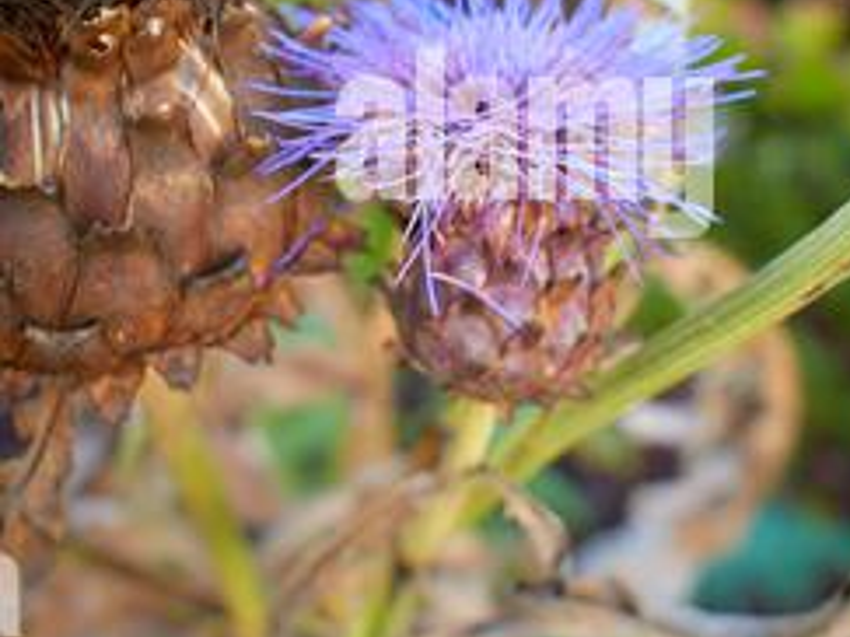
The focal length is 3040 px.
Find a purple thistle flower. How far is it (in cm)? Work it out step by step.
Location: (508, 159)
Endpoints: (267, 113), (708, 194)
Apparent size = sqrt((708 - 267)**2 + (194 - 113)**2) = 448 px
True size ~ 7.8 cm
Distance = focal length * true size / apparent size = 3040 * 7.8 / 448 = 52.9 cm
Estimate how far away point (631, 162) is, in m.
0.53
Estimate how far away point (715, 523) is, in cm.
74.0
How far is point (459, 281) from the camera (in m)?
0.53
